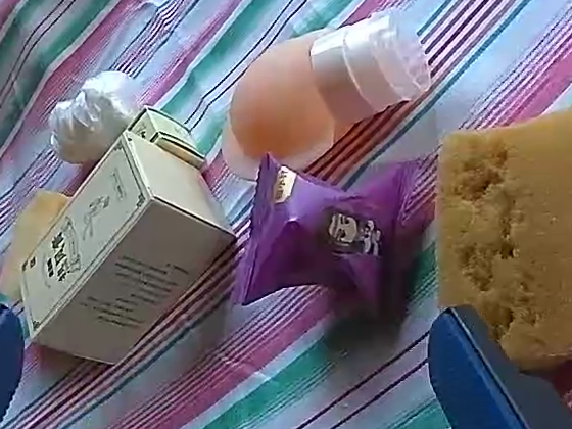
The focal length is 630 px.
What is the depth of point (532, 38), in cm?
20.7
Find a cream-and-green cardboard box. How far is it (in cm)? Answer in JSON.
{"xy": [140, 229], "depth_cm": 25.5}
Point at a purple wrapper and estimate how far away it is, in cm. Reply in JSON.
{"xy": [317, 234], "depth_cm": 20.1}
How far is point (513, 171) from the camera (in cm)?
15.7
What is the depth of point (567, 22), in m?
0.198
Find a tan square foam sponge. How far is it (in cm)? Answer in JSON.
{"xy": [537, 201], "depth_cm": 14.8}
